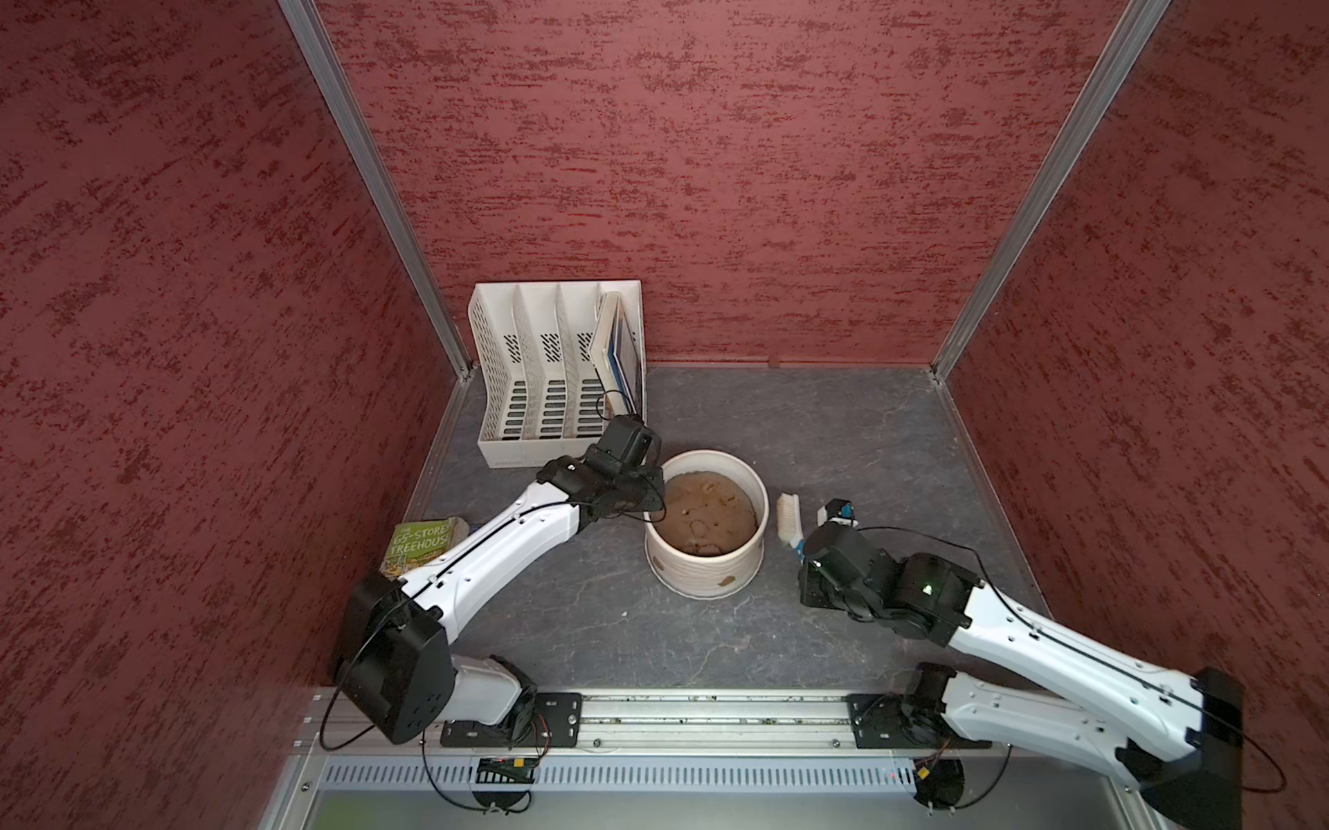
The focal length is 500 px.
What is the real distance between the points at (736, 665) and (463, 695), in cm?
43.8
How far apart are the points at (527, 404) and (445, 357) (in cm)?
32.4
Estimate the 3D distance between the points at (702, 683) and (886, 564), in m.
0.392
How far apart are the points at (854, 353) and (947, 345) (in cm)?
21.0
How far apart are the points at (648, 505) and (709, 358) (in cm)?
60.9
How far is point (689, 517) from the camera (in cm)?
84.7
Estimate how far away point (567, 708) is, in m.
0.761
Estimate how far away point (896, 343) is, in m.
1.226
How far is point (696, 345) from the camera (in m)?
1.233
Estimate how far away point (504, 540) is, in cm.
49.6
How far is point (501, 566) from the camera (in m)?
0.484
